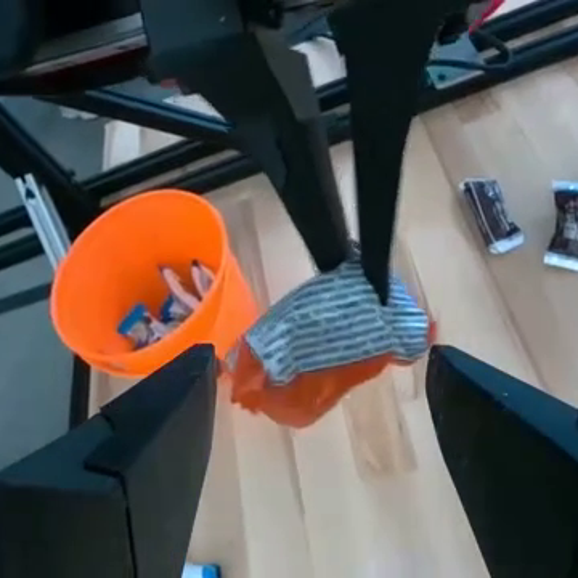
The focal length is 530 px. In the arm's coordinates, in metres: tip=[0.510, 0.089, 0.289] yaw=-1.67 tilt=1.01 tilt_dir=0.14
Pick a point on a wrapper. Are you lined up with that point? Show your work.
Wrapper: at (331, 339)
Going straight down, the gripper lands at: (356, 402)
Gap right in the image ≈ -0.002 m
Gap up in the image ≈ 0.012 m
Image right, in the arm's axes = (cos(yaw), sin(yaw)) = (cos(-1.67), sin(-1.67)) = (-0.099, -0.995)
Image up, in the arm's axes = (-sin(yaw), cos(yaw)) = (0.995, -0.099)
Move = gap right × image right + gap up × image up = -0.002 × (-0.099, -0.995) + 0.012 × (0.995, -0.099) = (0.012, 0.001) m
Target = tip + move = (0.510, 0.089) + (0.012, 0.001) = (0.522, 0.090) m
Length of the move = √(0.012² + 0.001²) = 0.012 m
Lined up (within 0.02 m)? 0.012 < 0.02, so yes
